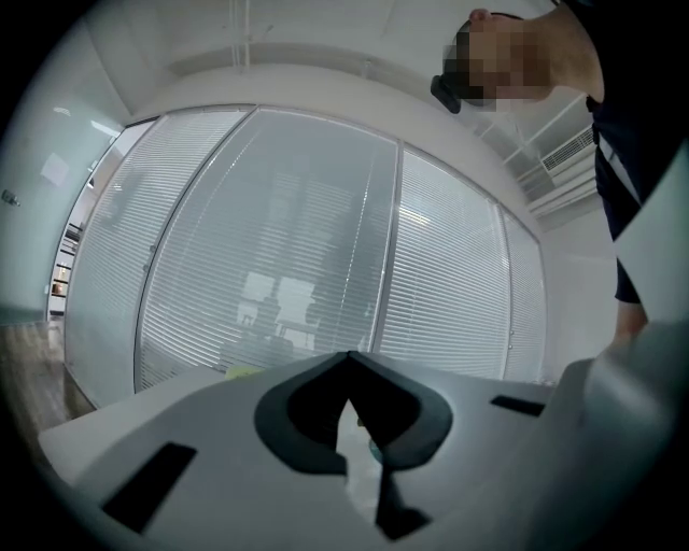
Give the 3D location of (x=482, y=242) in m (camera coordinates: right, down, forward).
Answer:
(0.952, -0.224, 0.933)

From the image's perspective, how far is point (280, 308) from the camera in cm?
59.4

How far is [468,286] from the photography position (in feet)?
2.70

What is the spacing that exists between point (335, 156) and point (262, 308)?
866mm

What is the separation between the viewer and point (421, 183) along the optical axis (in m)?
0.90

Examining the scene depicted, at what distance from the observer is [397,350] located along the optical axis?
2.166 feet

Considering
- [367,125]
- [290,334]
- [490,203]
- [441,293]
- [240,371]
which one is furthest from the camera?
[490,203]

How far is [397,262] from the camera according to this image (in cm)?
74.2

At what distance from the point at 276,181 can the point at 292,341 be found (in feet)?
2.41

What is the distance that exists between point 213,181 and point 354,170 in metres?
0.75

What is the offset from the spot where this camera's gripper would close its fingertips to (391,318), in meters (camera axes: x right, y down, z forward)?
(0.185, 0.138, 0.572)

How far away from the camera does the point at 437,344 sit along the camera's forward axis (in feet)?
2.32

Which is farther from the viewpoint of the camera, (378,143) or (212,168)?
(378,143)

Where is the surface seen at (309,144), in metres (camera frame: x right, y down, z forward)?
(-0.217, -0.751, 0.777)

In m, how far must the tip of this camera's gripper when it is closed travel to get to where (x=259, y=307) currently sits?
0.58

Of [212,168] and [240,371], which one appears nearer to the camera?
[240,371]

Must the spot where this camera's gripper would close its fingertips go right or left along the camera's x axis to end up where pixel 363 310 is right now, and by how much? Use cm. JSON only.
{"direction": "right", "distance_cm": 6.0}

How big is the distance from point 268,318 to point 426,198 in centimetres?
105.2

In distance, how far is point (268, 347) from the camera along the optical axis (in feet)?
1.82

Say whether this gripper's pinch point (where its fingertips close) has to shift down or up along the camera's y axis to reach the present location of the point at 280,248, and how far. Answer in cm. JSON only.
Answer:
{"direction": "up", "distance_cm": 16.3}

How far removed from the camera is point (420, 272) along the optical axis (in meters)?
0.76

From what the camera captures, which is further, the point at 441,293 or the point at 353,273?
the point at 441,293

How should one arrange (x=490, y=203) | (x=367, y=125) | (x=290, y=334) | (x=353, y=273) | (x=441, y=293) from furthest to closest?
1. (x=490, y=203)
2. (x=367, y=125)
3. (x=441, y=293)
4. (x=353, y=273)
5. (x=290, y=334)

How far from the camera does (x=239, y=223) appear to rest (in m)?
0.61

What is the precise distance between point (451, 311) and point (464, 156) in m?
1.45

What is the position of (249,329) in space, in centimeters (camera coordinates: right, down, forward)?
(-37.5, 21.3, 54.9)

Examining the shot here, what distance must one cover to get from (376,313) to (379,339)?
0.11 metres
